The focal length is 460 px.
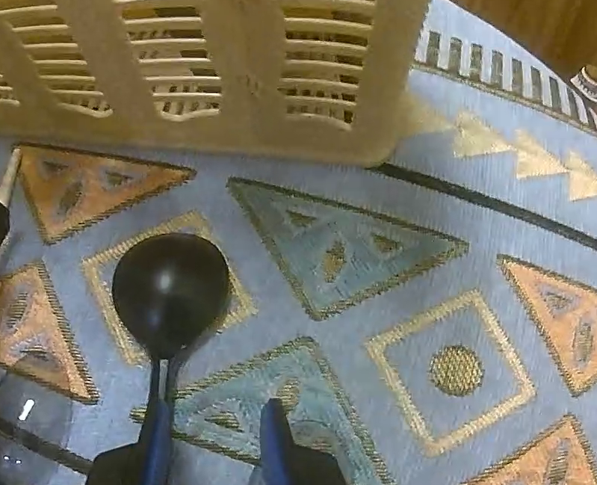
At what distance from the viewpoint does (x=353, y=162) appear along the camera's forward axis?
0.172m

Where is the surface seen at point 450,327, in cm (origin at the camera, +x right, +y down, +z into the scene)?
(5.3, 2.7, 15.0)

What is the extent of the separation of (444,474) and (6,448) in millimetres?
151

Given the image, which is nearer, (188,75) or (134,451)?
(134,451)

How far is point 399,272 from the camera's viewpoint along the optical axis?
15.7 cm

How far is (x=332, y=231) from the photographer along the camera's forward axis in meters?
0.162

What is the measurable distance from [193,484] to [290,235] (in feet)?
0.292

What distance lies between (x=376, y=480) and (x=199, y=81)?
0.137 meters

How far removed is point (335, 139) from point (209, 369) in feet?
0.296

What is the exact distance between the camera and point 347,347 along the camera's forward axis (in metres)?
0.146

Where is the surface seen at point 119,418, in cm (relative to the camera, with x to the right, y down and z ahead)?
(-5.7, 5.7, 13.3)

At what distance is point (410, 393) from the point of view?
0.462 ft

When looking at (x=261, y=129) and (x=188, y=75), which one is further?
(x=261, y=129)

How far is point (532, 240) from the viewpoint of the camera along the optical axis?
0.540ft

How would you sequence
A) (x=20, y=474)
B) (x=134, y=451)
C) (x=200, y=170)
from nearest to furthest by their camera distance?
(x=134, y=451) < (x=20, y=474) < (x=200, y=170)

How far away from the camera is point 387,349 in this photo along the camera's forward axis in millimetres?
146

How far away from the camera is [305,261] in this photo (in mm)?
157

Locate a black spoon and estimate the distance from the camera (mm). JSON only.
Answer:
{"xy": [171, 291], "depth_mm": 143}
